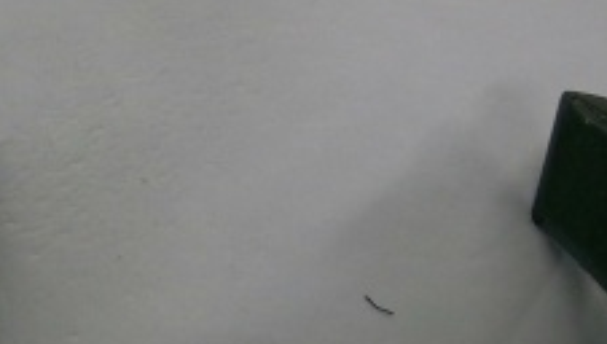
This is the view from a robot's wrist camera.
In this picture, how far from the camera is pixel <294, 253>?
9.6 centimeters

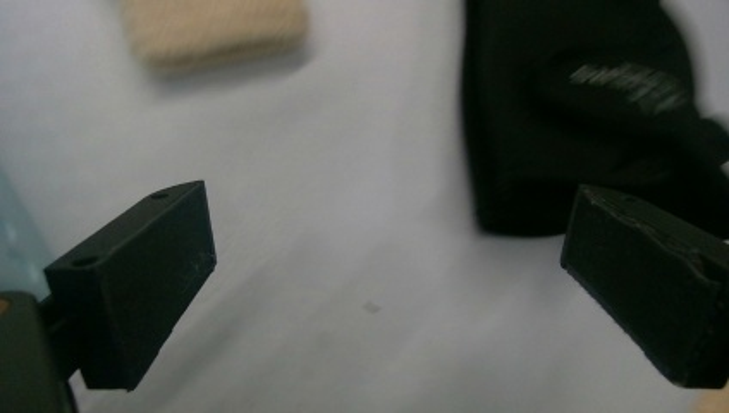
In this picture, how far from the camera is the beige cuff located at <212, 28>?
14.2 centimeters

